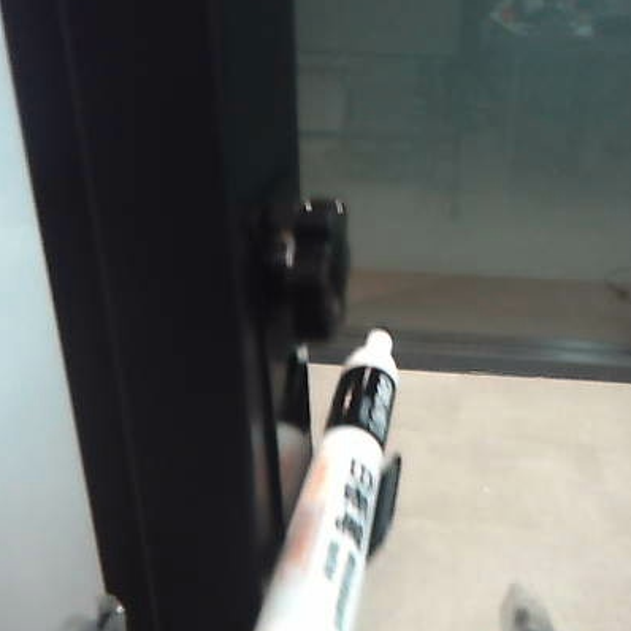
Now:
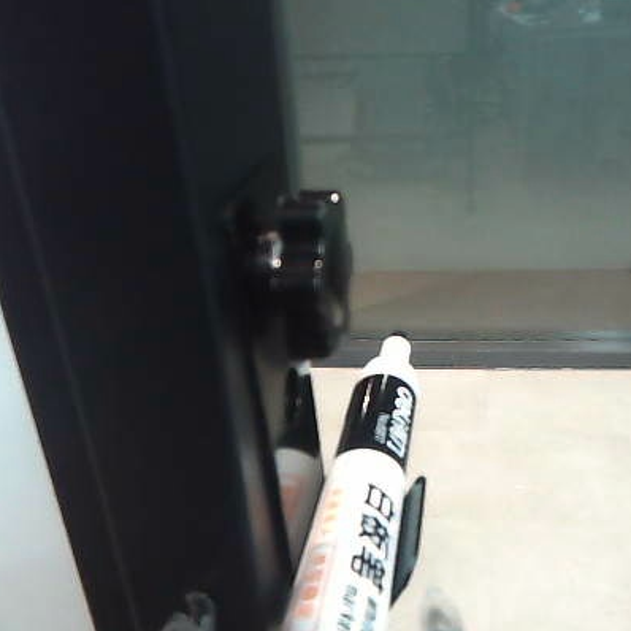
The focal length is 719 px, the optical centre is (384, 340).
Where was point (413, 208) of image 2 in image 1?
[397, 208]
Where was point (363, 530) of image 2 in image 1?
[346, 496]
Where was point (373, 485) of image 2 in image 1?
[355, 459]
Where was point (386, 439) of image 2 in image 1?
[368, 421]
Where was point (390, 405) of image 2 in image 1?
[373, 391]
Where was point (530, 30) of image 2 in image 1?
[522, 41]
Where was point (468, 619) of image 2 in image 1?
[433, 616]
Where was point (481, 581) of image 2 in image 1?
[443, 580]
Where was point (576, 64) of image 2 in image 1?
[565, 77]
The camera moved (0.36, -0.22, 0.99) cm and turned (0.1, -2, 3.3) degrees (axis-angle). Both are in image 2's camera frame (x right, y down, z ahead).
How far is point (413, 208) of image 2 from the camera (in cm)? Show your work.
Match in image 1: (397, 208)
Lens distortion: small
Corrected for the turn = (397, 208) rotated by (-0.1, 2, -3.3) degrees = (415, 208)
Shift in x = 415 - 413 = 2 px, too small to triangulate
Estimated depth: about 156.4 cm
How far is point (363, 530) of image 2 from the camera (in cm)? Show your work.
Match in image 1: (346, 496)
Lens distortion: small
Corrected for the turn = (346, 496) rotated by (-0.1, 2, -3.3) degrees = (380, 498)
Shift in y = 498 - 530 = -32 px
Pixels from centre = 498 - 340 = 158 px
Depth = (focal length * move down - pixels from centre * move ahead) / shift = (719 * (-0.22) - 158 * 0.99) / (-32) = (-158.18 - 156.42) / (-32) = -314.6 / (-32) = 9.8 cm
